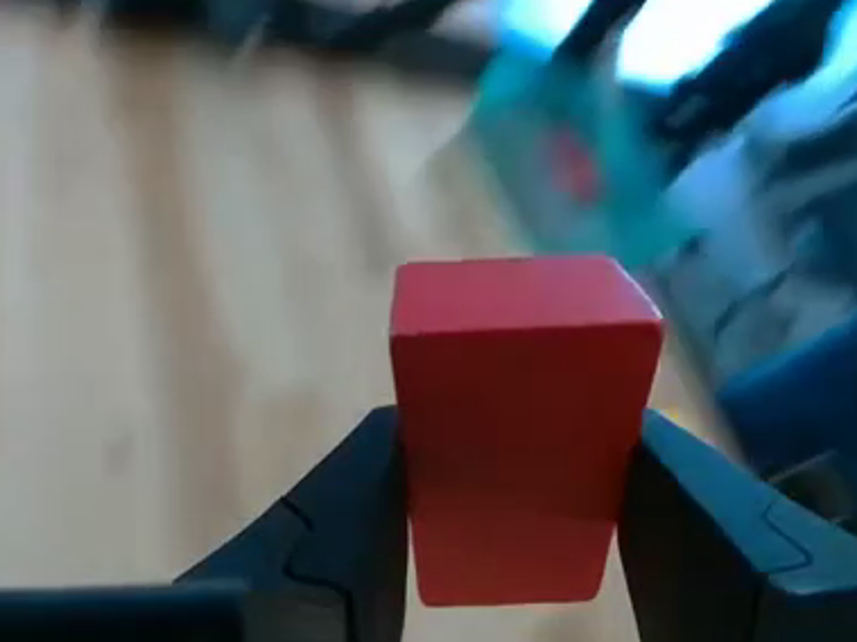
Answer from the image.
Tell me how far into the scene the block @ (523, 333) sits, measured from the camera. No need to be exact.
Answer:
0.08 metres
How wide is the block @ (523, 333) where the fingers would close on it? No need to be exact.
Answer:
0.03 metres
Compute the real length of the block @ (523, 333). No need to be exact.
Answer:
0.05 metres
